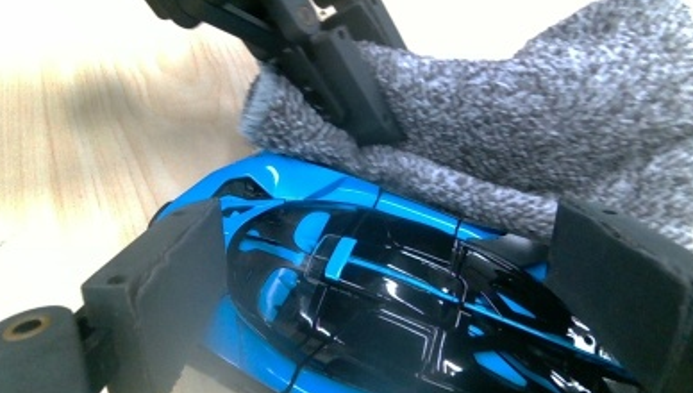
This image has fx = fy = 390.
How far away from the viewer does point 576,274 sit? 0.075 m
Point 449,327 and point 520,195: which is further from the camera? Point 520,195
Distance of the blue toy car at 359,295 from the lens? 0.085 m
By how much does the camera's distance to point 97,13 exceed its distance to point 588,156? 0.110 m
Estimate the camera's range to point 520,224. 0.103 m
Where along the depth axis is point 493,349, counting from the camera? 0.081 m
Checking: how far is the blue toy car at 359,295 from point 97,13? 0.225 m
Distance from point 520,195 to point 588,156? 0.020 m
